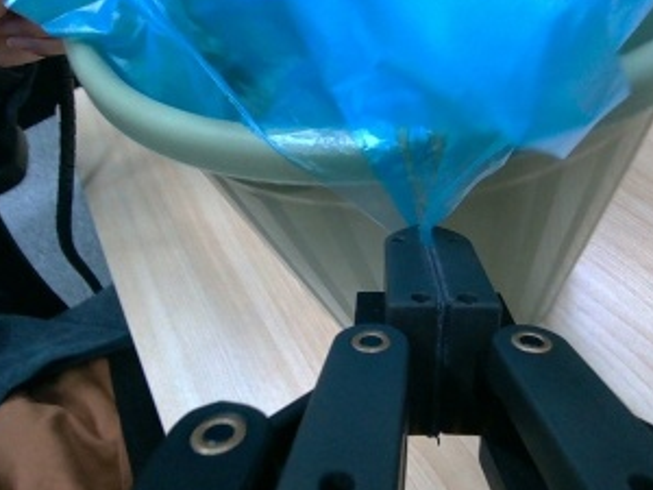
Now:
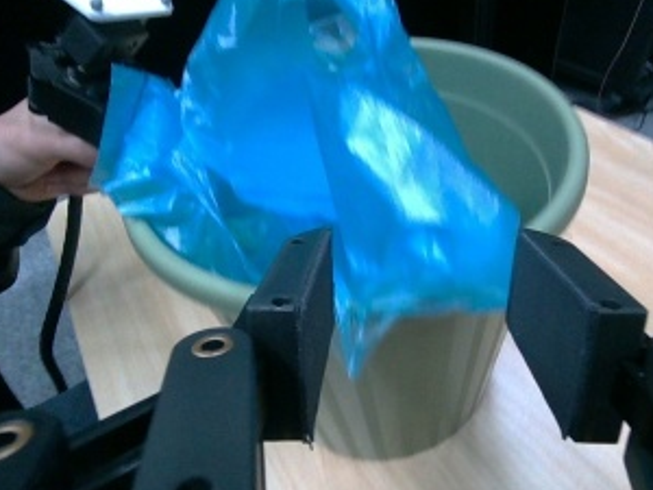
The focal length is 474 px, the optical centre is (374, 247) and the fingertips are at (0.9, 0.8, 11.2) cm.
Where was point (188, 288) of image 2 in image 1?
[164, 141]
